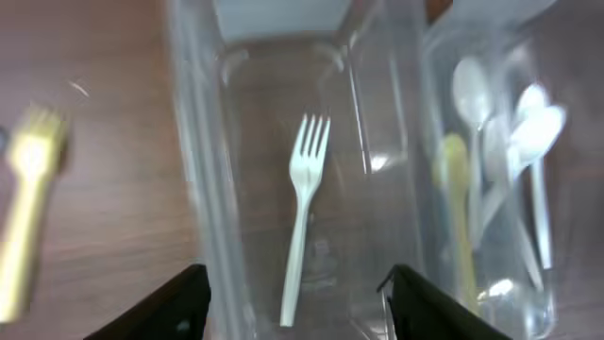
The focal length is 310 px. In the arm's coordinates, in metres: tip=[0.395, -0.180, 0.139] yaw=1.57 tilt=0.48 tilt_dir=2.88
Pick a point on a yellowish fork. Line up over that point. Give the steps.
Yellowish fork: pixel (27, 204)
Spot straight below the gripper: (275, 214)
Error right in the image: about -0.182 m
Error up in the image: about 0.009 m
Image right, in the arm's axes = (cos(yaw), sin(yaw)) = (cos(1.57), sin(1.57)) = (0.001, 1.000)
Image up, in the arm's axes = (-sin(yaw), cos(yaw)) = (-1.000, 0.001)
Move = error right * image right + error up * image up = -0.182 * (0.001, 1.000) + 0.009 * (-1.000, 0.001) = (-0.009, -0.182) m
Goal = tip + move = (0.395, -0.180) + (-0.009, -0.182) = (0.386, -0.362) m
Length of the move = sqrt((-0.009)^2 + (-0.182)^2) = 0.182 m
Lined up before the move (within 0.02 m)? 0.182 >= 0.02, so no
